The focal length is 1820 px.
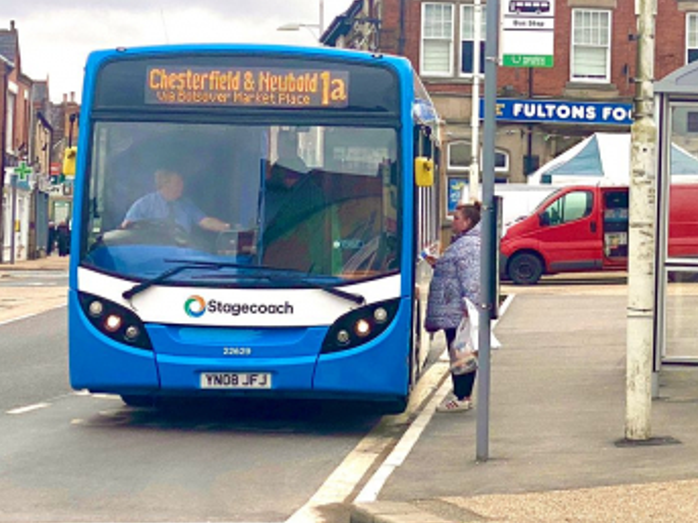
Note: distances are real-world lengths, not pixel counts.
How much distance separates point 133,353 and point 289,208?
163cm

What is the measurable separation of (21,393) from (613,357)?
626 centimetres

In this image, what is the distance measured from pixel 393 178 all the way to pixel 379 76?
2.83ft

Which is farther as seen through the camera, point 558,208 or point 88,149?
point 558,208

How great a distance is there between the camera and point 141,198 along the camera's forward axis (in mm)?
14464

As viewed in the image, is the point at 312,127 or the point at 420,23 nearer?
the point at 312,127

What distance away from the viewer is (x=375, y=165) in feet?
47.6

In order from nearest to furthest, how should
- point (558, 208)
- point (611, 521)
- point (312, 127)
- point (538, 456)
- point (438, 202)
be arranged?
point (611, 521)
point (538, 456)
point (312, 127)
point (438, 202)
point (558, 208)

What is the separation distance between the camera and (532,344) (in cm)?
2173

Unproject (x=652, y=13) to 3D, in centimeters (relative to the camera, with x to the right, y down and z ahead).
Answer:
(213, -175, 1264)

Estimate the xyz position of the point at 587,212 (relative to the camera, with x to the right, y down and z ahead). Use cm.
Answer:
(505, -103, 3849)

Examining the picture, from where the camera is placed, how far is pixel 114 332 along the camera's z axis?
560 inches

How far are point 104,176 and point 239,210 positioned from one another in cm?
109

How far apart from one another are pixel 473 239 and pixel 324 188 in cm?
205

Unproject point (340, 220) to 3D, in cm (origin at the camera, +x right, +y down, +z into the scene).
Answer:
(-6, -32, 1429)

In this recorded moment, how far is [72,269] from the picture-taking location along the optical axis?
14.7m

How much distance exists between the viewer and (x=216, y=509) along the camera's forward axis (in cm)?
1079

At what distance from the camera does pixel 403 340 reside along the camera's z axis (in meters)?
14.2

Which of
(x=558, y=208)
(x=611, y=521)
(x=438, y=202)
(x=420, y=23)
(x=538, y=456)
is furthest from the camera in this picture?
(x=420, y=23)

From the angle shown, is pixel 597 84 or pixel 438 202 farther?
pixel 597 84

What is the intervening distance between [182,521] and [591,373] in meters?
8.29

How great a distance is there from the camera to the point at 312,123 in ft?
47.8

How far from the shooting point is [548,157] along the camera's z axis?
5335 cm
